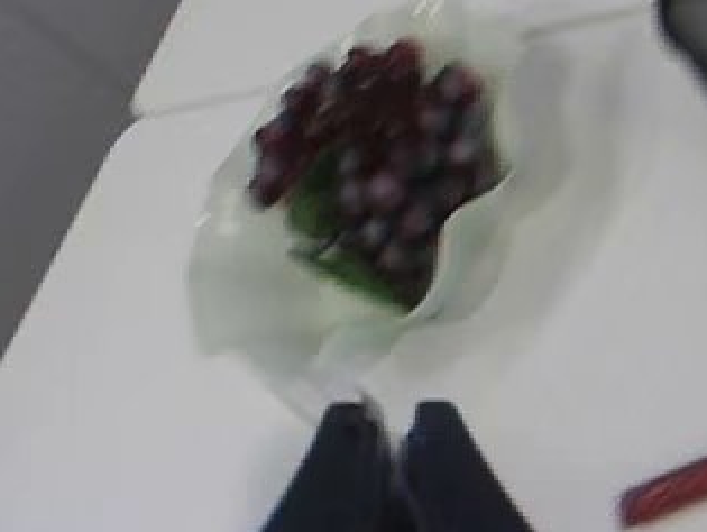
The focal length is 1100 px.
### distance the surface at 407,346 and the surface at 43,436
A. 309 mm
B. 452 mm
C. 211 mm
A.

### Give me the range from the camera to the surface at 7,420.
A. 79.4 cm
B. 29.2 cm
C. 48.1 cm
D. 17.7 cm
A.

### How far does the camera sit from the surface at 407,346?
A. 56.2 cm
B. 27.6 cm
A.

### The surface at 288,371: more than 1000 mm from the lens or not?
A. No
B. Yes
A.

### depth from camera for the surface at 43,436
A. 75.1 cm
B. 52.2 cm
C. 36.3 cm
A.

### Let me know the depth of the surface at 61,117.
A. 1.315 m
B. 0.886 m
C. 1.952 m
A.

